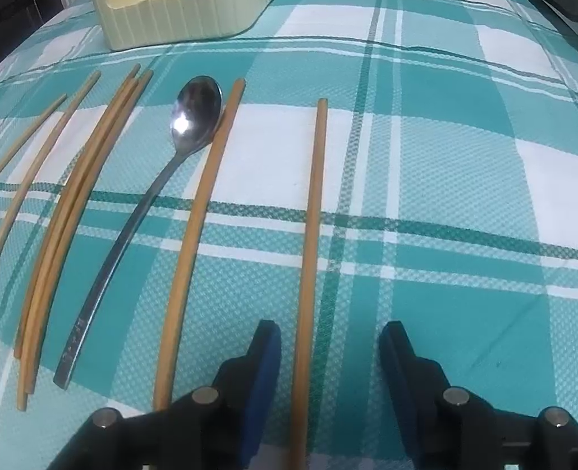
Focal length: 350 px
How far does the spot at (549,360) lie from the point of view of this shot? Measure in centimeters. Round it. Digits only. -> 10
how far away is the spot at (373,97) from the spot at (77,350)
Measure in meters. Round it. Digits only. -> 0.21
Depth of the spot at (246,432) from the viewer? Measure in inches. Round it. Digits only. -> 3
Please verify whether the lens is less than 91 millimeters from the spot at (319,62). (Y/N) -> N.
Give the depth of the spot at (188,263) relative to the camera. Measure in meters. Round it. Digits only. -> 0.14
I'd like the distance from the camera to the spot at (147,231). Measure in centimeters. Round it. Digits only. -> 16
